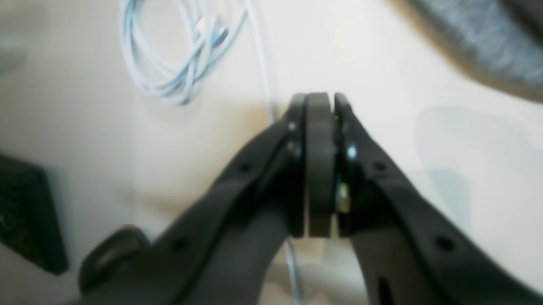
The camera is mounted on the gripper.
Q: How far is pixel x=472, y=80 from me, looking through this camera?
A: 13.3 centimetres
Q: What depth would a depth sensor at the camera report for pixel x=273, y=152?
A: 9.2 centimetres
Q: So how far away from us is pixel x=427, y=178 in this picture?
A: 15.4 centimetres
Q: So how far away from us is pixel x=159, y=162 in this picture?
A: 28.5 centimetres
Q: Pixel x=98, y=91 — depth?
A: 32.0 centimetres
